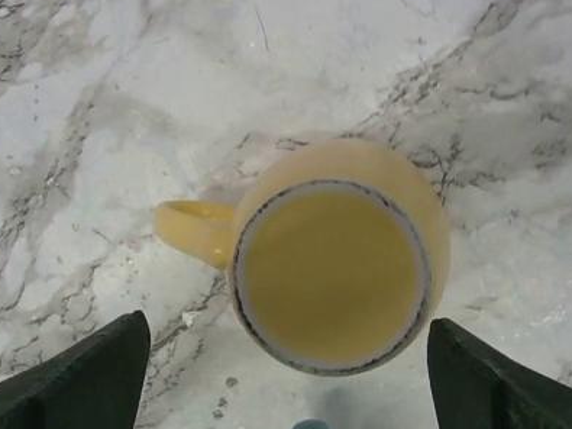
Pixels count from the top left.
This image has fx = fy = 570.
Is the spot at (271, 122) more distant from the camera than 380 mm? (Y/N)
N.
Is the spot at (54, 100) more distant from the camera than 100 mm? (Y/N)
Y.
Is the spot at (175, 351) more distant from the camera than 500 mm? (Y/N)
N.
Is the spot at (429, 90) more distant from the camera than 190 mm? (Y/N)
Y.
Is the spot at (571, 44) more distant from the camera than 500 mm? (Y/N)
N.
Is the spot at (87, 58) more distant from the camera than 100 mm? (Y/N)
Y.
